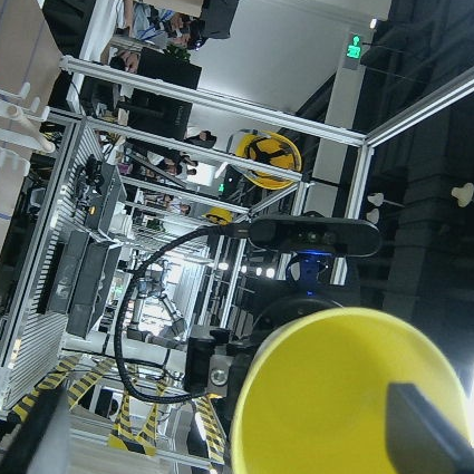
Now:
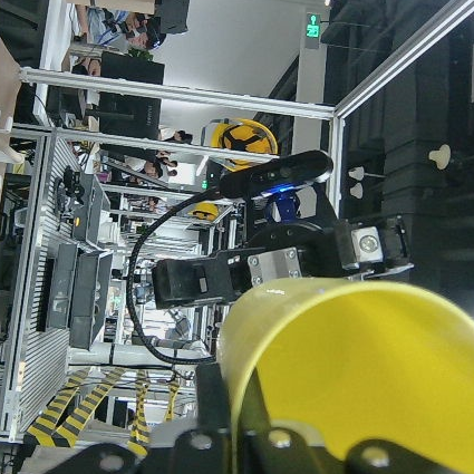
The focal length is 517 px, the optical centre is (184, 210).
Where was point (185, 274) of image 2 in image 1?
moved
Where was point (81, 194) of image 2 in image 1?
[101, 184]
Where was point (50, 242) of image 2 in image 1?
[63, 227]
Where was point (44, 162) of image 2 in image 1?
[69, 148]
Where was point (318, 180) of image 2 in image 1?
moved
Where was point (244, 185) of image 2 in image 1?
moved
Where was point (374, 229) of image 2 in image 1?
moved
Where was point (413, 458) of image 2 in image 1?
on the gripper
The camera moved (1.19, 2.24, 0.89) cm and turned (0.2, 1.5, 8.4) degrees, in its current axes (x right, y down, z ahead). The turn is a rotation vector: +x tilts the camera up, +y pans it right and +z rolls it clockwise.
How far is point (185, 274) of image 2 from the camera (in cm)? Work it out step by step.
In image 1: it moved, so can't triangulate
Depth by eye ≈ 37.6 cm
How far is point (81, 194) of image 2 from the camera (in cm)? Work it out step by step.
In image 1: (101, 184)
Lens distortion: small
Corrected for the turn = (101, 184) rotated by (-0.2, -1.5, -8.4) degrees = (84, 199)
Parallax in y = 199 − 194 = 5 px, too small to triangulate
Depth by eye ≈ 254.0 cm
